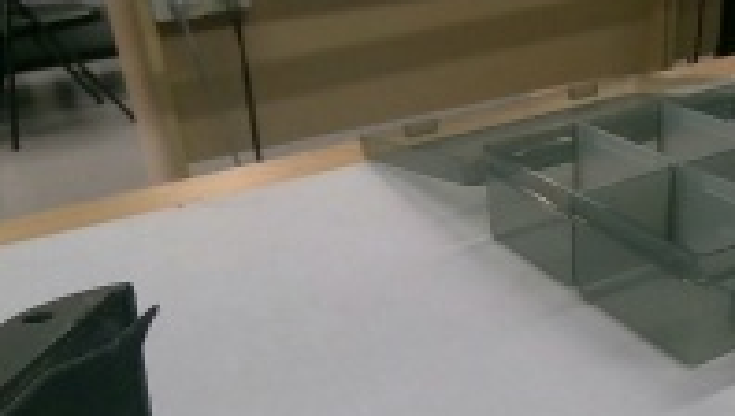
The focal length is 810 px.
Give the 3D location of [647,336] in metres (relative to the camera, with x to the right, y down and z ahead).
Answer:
(0.095, 0.043, 0.261)

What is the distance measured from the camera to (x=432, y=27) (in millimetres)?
1616

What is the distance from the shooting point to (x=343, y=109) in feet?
5.350

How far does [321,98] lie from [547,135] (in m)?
1.283

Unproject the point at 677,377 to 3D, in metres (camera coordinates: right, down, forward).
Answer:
(0.098, 0.053, 0.242)

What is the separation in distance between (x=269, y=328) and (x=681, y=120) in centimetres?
20.3

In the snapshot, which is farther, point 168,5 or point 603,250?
point 168,5

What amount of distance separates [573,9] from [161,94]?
0.832 metres

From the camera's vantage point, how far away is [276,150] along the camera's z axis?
1626mm

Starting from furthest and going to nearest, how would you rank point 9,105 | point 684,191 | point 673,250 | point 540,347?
point 9,105
point 684,191
point 540,347
point 673,250

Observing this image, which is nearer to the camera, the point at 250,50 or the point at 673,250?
the point at 673,250

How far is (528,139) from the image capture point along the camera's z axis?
1.152 ft

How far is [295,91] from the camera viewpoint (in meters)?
1.597

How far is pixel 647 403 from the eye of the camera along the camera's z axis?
23.3cm

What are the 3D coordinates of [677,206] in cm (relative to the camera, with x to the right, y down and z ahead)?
(11.6, -0.1, 29.3)

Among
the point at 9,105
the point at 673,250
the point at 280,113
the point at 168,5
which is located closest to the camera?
the point at 673,250

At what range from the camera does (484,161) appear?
336 millimetres

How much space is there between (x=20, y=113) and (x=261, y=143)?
2207 mm

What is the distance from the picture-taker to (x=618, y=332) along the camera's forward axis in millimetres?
271

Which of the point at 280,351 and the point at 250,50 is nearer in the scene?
the point at 280,351

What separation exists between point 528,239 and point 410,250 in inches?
2.16

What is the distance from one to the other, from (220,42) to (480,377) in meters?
1.359

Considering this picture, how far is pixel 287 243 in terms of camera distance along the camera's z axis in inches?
14.57
